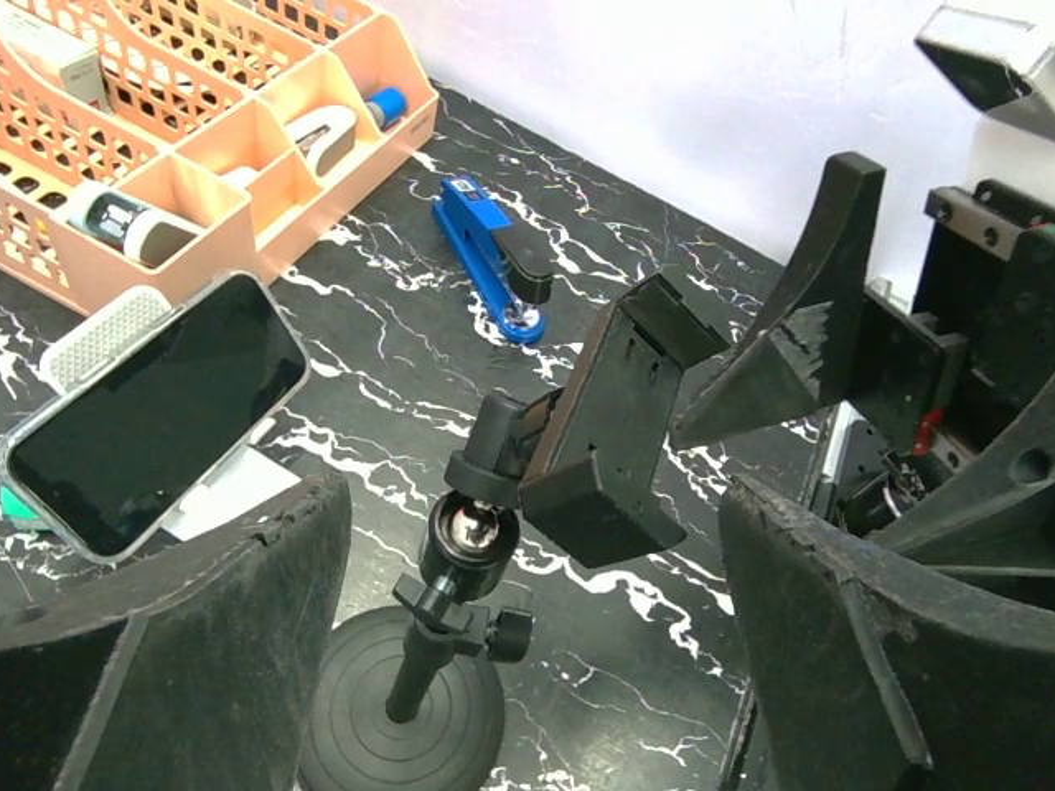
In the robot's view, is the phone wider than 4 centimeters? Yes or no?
Yes.

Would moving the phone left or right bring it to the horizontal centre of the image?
right

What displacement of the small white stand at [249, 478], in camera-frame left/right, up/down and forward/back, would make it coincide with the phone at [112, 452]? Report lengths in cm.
2.0 to the left; 2.3 up; 10.1 back

